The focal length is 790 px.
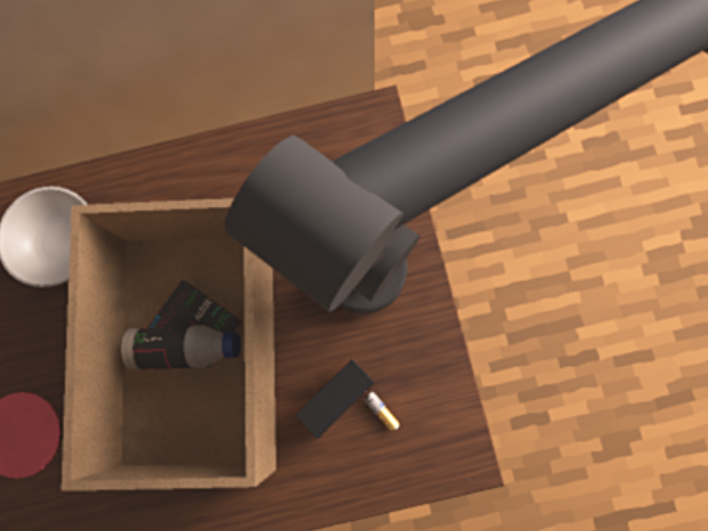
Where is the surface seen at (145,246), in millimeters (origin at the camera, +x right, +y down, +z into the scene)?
(-270, -25, 1015)

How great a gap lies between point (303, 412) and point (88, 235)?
0.321 meters

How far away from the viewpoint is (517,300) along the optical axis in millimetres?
1848

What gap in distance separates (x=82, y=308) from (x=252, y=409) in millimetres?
220

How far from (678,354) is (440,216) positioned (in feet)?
2.013

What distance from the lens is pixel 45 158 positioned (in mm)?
1416

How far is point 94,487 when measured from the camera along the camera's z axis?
0.806 metres

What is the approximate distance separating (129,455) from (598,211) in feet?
4.231

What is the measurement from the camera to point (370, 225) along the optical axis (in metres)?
0.506

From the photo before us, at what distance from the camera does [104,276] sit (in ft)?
3.044

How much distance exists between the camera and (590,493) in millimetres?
1779

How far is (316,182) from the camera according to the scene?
0.512m

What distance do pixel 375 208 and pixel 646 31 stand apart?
11.08 inches

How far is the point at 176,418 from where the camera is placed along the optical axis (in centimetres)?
98.0

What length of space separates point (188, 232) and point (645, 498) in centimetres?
128.2

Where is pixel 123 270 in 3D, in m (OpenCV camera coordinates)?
(-0.296, 0.006, 1.002)

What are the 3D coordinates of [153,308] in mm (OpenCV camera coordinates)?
(-256, 55, 1002)

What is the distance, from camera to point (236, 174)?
1.030 meters
